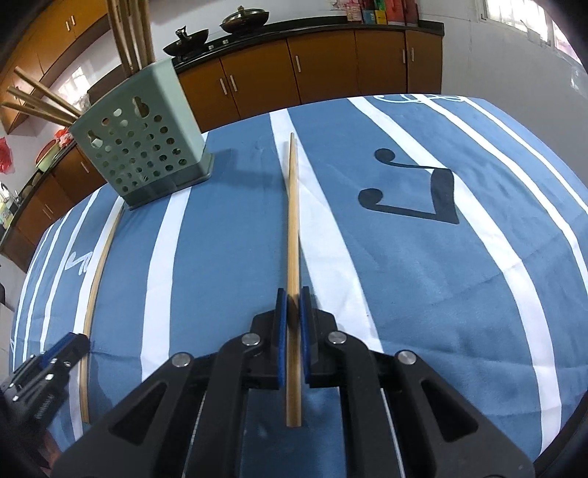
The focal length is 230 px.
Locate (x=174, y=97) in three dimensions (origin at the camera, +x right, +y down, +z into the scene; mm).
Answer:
(-114, -137, 164)

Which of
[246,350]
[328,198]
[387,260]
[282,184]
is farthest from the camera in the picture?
[282,184]

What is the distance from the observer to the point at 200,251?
171 mm

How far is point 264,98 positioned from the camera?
3.743 ft

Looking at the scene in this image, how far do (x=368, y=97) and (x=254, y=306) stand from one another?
0.37 m

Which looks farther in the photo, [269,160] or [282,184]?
[269,160]

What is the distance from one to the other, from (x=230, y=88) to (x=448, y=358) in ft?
4.58

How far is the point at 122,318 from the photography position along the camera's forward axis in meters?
0.14

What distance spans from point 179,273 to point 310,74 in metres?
1.37

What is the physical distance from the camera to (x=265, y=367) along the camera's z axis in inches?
2.48

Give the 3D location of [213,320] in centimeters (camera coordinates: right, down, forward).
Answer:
(-5.1, 5.2, 13.3)

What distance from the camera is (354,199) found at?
0.566 ft

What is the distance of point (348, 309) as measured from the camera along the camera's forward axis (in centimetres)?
12.2

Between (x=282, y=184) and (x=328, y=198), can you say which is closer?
(x=328, y=198)

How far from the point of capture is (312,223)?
165 mm

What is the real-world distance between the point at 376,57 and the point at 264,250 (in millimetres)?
1539

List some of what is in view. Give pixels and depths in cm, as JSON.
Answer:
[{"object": "green holder", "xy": [146, 146], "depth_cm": 18.3}]

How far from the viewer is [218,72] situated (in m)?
0.94
